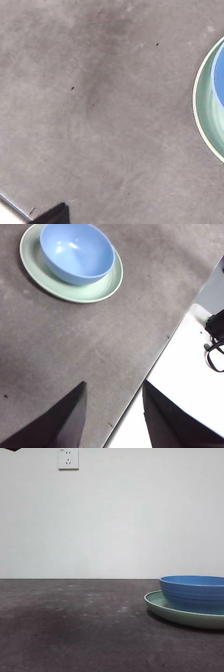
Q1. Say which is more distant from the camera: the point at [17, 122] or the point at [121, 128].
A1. the point at [17, 122]

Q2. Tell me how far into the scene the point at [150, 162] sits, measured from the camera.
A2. about 38 cm

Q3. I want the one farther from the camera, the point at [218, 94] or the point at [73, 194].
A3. the point at [73, 194]

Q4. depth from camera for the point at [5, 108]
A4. about 50 cm

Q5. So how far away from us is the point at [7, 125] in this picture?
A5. about 49 cm

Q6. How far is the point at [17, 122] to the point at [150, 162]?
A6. about 20 cm

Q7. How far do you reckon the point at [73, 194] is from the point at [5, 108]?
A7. about 17 cm

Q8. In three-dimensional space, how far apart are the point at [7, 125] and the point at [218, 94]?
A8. about 28 cm

